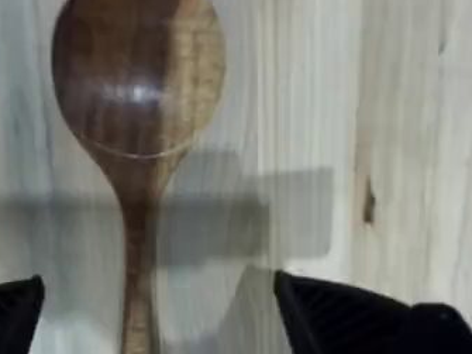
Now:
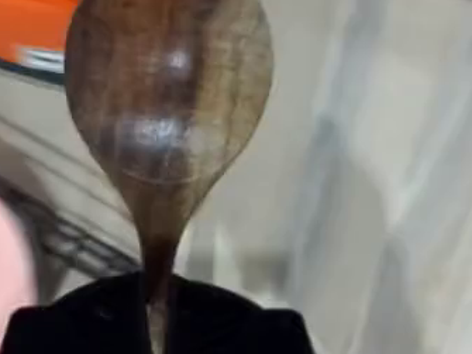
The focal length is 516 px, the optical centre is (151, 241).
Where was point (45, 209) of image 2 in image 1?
out of view
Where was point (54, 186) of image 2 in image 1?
out of view
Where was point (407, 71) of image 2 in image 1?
out of view
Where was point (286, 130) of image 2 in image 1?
out of view
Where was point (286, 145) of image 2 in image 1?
out of view
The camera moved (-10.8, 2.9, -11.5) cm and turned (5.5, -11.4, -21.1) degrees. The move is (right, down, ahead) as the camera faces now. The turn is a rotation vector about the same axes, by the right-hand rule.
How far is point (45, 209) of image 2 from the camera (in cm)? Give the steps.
Match in image 1: out of view, so can't triangulate
Depth ≈ 38.9 cm
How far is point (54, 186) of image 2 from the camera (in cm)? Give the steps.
Match in image 1: out of view, so can't triangulate
Depth ≈ 38.5 cm
